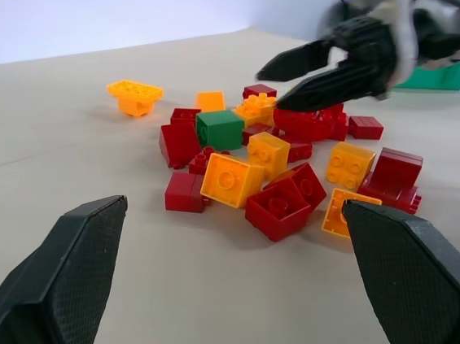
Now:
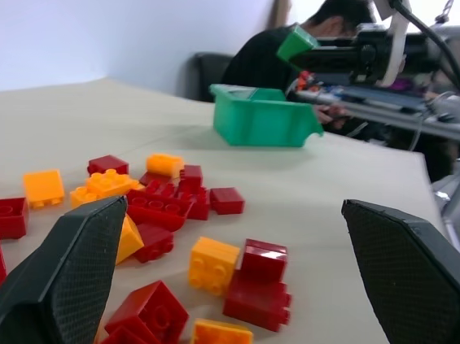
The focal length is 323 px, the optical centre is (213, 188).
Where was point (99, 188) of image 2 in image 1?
[255, 105]
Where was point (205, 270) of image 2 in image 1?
[342, 167]
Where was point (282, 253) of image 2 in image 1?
[418, 160]
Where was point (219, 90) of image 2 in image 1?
hidden
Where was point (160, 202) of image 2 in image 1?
[304, 119]
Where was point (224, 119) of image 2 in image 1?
hidden
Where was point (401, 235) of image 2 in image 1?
on the gripper
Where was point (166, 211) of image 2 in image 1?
[309, 126]
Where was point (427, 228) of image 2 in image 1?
on the gripper
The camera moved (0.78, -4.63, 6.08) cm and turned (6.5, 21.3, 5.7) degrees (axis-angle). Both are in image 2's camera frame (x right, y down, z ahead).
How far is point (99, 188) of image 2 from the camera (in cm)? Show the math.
Same point in image 1: (255, 105)
Lens distortion: small
Without the rotation = (255, 105) rotated by (-6.5, -21.3, -5.7) degrees = (127, 144)
Disparity in y = 144 - 188 = -44 px
Pixels from centre = 144 - 188 = -44 px
Depth = (focal length * move down - pixels from centre * move ahead) / disparity = (323 * (-4.63) - (-44) * 6.08) / (-44) = (-1495.49 - (-267.52)) / (-44) = -1227.97 / (-44) = 27.9 cm
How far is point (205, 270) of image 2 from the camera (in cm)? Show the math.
Same point in image 1: (342, 167)
Lens distortion: small
Without the rotation = (342, 167) rotated by (-6.5, -21.3, -5.7) degrees = (215, 198)
Disparity in y = 198 - 270 = -72 px
Pixels from centre = 198 - 188 = 10 px
Depth = (focal length * move down - pixels from centre * move ahead) / disparity = (323 * (-4.63) - 10 * 6.08) / (-72) = (-1495.49 - 60.8) / (-72) = -1556.29 / (-72) = 21.6 cm
